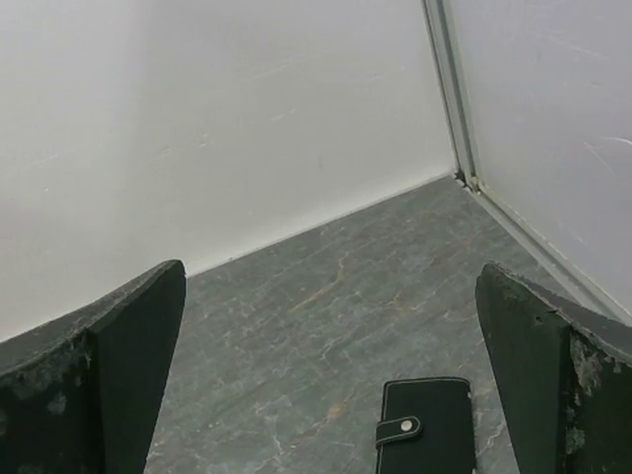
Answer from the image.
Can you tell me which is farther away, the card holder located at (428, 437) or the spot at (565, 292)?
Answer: spot at (565, 292)
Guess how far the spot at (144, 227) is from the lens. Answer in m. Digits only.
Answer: 0.776
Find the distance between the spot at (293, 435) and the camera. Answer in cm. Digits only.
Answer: 50.3
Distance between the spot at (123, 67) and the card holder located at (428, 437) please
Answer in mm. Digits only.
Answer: 564
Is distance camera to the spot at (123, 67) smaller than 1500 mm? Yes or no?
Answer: yes
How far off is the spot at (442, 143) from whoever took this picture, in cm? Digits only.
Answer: 79.6
